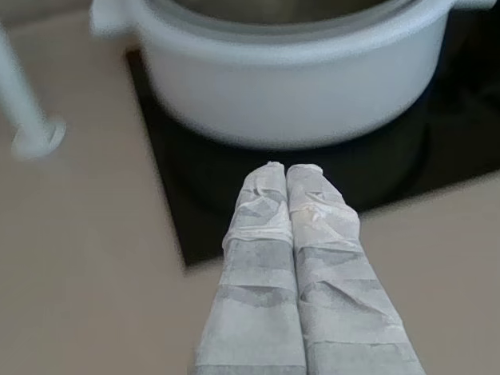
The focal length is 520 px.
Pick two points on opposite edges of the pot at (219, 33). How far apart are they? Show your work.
True size ≈ 33.8 cm
Edges: (95, 33), (442, 33)
Size in pixels = 442 - 95 = 347 px
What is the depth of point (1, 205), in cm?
50.3
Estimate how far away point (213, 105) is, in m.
0.479
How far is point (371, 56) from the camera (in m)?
0.442
